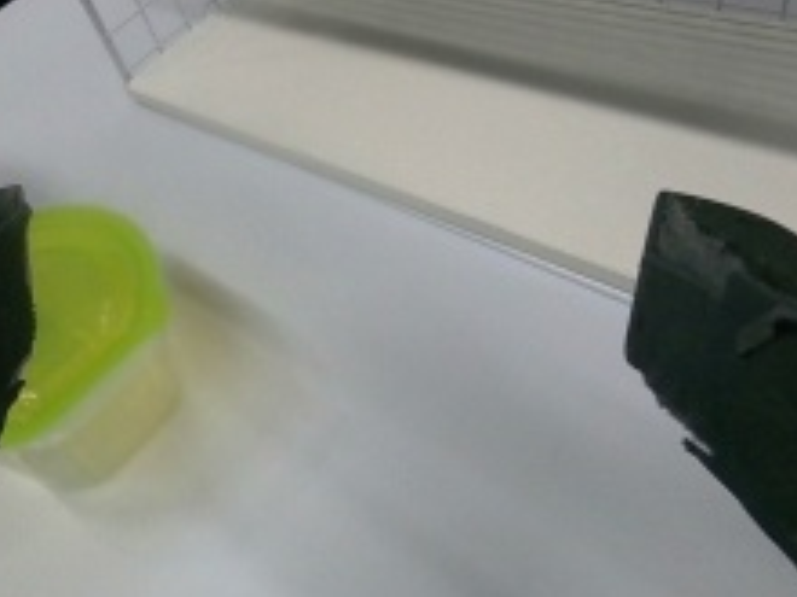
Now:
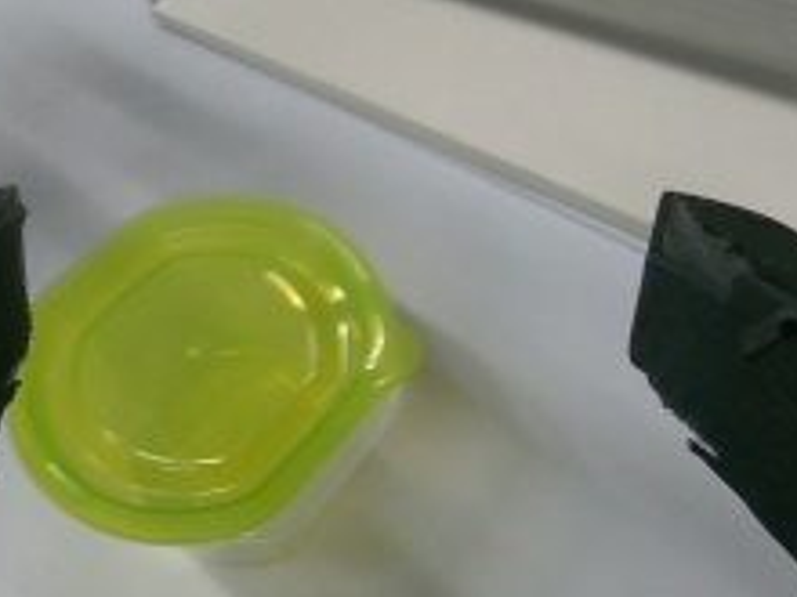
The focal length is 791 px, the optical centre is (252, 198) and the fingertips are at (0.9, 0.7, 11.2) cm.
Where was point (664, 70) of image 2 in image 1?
[599, 112]
